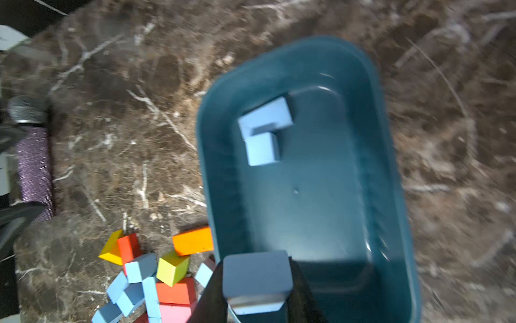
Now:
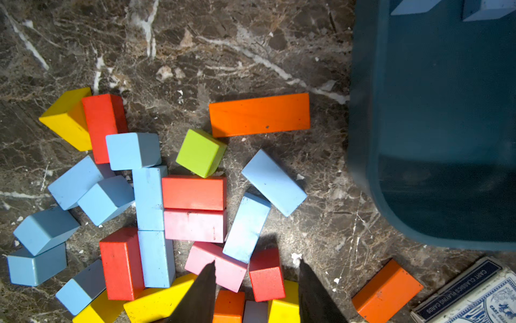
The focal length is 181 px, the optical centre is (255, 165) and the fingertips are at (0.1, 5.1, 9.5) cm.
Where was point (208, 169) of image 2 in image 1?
[172, 281]
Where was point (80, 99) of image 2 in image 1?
[116, 240]
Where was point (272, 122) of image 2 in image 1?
[205, 245]
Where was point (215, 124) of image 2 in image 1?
[177, 248]
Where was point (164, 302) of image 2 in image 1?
out of view
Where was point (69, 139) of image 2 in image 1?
[114, 261]
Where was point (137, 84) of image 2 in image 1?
[142, 224]
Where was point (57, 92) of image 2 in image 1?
[109, 232]
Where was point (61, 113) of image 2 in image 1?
[107, 252]
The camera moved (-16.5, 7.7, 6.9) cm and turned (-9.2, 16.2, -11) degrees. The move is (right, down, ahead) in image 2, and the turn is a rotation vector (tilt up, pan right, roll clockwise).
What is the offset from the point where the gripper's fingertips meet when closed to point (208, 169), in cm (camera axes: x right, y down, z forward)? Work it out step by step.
Match in image 1: (172, 281)
Lens distortion: small
Corrected for the turn = (172, 281) rotated by (9.2, -16.2, 11) degrees = (88, 238)
Shift in x = 88 - 208 = -120 px
Pixels from centre = 88 - 255 = -167 px
Depth = (focal length * move right - pixels from centre * move ahead) / shift = (181 * (-16.5) - (-167) * 6.9) / (-120) = (-2986.5 - (-1152.3)) / (-120) = -1834.2 / (-120) = 15.3 cm
Right of the camera = (x - centre x) * depth / focal length = (208 - 255) * 15.3 / 181 = -4.0 cm
Down from the camera = (y - centre y) * depth / focal length = (169 - 165) * 15.3 / 181 = 0.3 cm
Offset = (right, down, depth) - fingertips = (-4.0, 0.3, 15.3) - (0.1, 5.1, 9.5) = (-4.1, -4.8, 5.8) cm
Between the fingers? no
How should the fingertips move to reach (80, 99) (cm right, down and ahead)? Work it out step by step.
Match in image 1: (116, 240)
Lens distortion: small, but non-square pixels can throw off triangulation
Estimated depth ~ 17.1 cm
Right of the camera ~ -16.6 cm
Down from the camera ~ -5.9 cm
Offset = (right, down, depth) - fingertips = (-16.6, -5.9, 17.1) - (0.1, 5.1, 9.5) = (-16.7, -11.0, 7.6) cm
Between the fingers? no
